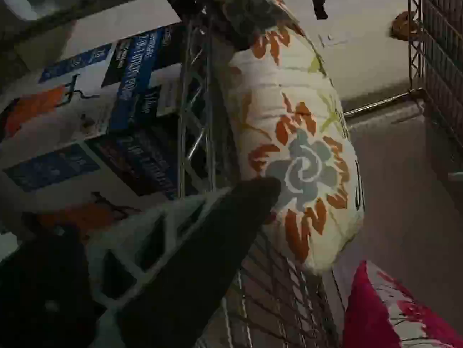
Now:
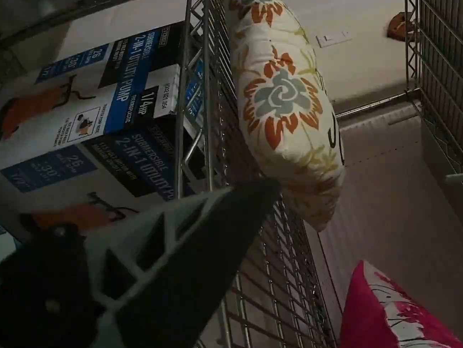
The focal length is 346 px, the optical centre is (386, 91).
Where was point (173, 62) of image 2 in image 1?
[176, 61]
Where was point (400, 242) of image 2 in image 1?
[404, 241]
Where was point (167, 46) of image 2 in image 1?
[170, 46]
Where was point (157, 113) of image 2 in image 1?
[160, 112]
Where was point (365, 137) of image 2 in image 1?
[369, 136]
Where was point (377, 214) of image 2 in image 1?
[380, 214]
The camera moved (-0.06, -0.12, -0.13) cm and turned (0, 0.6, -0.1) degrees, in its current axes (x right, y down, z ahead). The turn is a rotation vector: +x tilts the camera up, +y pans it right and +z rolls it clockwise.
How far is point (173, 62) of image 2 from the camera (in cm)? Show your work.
Match in image 1: (176, 61)
Lens distortion: too large to triangulate
Estimated depth ~ 40.3 cm
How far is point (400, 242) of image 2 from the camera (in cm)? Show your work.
Match in image 1: (404, 241)
Lens distortion: small
With the camera's turn undone = (404, 241) rotated by (0, -0.6, 0.1) degrees = (400, 241)
Shift in y = 241 - 242 = -1 px, too small to triangulate
Estimated depth ~ 77.9 cm
